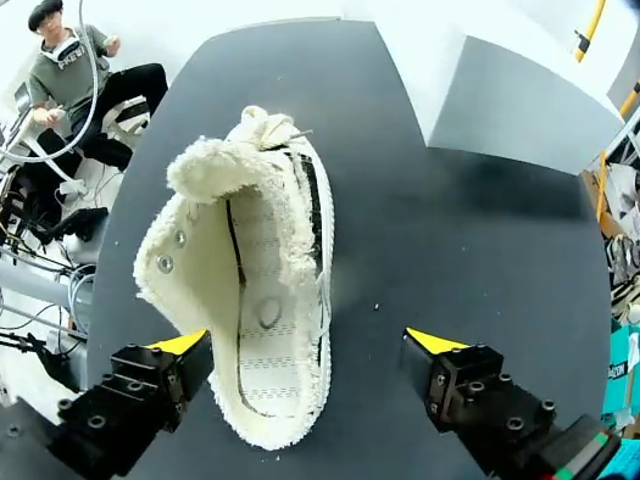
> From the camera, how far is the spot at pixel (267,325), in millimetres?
184 mm
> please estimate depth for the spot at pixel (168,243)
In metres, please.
0.126 m
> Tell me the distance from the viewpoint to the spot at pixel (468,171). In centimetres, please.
23.7 cm
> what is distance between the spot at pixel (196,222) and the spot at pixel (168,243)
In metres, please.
0.029 m
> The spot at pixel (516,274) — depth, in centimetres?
19.5 cm
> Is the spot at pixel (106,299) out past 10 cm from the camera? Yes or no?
yes
